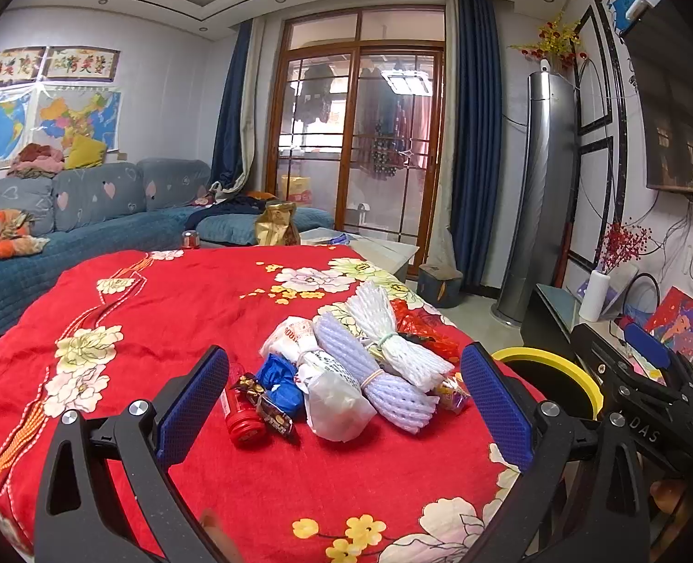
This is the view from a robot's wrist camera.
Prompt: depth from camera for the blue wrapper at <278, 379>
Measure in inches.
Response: Its depth is about 10.7 in.

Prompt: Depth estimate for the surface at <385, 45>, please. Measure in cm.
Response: Close to 190.9 cm.

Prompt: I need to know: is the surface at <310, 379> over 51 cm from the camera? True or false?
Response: false

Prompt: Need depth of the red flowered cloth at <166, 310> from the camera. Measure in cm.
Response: Maybe 39.5 cm.

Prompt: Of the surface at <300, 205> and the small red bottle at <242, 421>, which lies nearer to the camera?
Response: The closer one is the small red bottle at <242, 421>.

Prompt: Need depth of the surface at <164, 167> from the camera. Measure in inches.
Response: Depth: 89.1 in.

